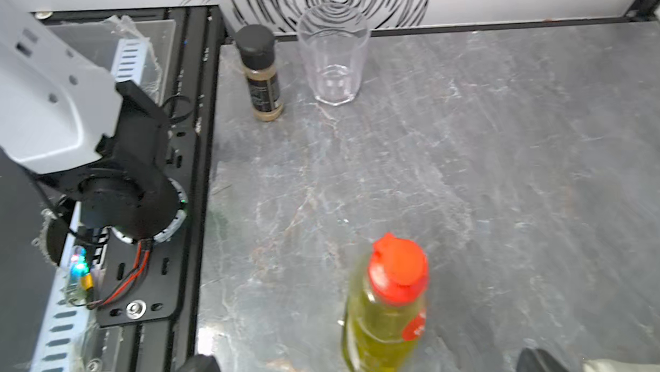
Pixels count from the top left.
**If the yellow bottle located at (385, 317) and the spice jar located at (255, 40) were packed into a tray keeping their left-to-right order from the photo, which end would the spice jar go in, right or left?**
left

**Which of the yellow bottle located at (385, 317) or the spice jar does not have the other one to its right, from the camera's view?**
the yellow bottle

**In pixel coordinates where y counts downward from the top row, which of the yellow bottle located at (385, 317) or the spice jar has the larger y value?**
the yellow bottle

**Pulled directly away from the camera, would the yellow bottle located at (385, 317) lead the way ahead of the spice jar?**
no

